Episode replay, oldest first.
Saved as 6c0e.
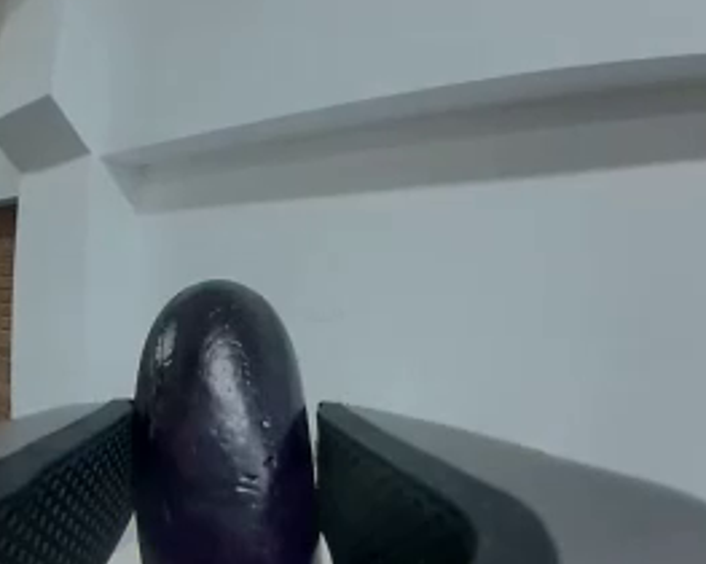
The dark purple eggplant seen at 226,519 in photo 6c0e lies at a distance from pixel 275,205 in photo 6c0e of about 93.2 cm.
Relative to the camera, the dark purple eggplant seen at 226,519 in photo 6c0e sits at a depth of 9.7 cm.
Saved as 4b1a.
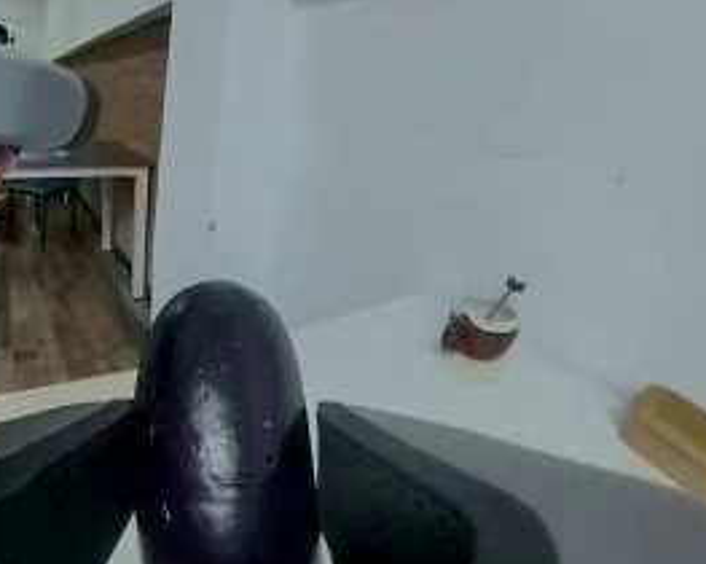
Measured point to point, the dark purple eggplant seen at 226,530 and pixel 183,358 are 4.0 cm apart.
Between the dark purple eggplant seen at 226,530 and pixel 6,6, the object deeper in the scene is pixel 6,6.
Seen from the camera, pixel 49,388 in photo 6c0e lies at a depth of 98.2 cm.
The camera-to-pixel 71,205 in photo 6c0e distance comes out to 94.8 cm.
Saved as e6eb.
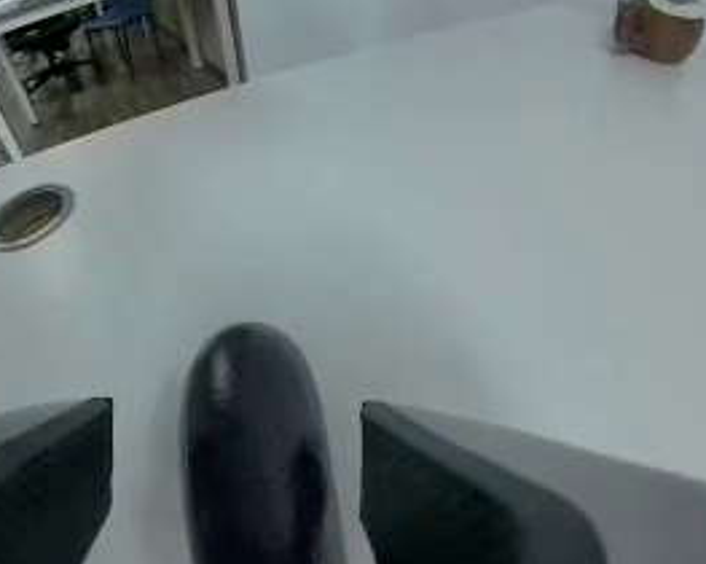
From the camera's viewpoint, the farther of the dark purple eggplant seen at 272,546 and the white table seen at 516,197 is the white table.
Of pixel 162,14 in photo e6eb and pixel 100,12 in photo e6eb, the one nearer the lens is pixel 100,12 in photo e6eb.
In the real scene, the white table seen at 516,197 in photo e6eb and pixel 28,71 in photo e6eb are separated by 343.4 cm, point to point.
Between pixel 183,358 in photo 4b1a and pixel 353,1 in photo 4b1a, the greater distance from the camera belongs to pixel 353,1 in photo 4b1a.
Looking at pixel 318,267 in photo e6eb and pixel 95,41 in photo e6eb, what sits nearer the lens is pixel 318,267 in photo e6eb.
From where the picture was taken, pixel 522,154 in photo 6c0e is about 83.5 cm away.
